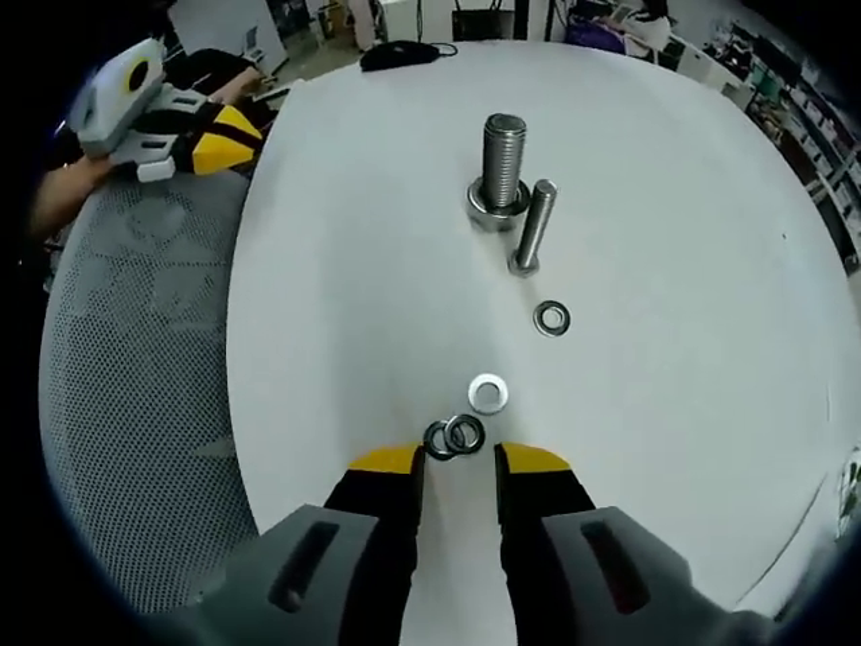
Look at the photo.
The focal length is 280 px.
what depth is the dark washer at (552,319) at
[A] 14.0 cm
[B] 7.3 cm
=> A
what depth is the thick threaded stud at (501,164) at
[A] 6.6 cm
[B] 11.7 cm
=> B
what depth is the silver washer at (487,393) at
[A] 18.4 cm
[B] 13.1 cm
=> B
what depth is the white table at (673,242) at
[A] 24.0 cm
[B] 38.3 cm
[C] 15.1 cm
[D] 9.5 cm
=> C
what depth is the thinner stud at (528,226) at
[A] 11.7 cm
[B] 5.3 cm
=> A
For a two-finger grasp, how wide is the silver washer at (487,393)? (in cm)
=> 1.9 cm
